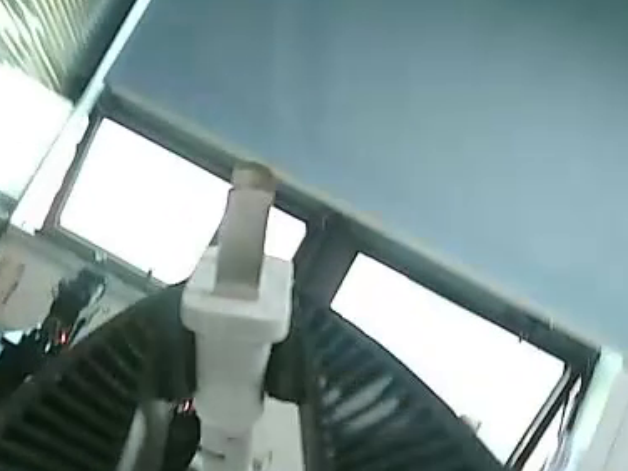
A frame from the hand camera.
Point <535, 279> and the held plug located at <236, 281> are 5.7 feet apart.
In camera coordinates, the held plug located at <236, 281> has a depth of 0.4 feet.
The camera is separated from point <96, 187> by 6.2 feet.
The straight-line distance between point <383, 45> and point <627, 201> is 2.1 feet.
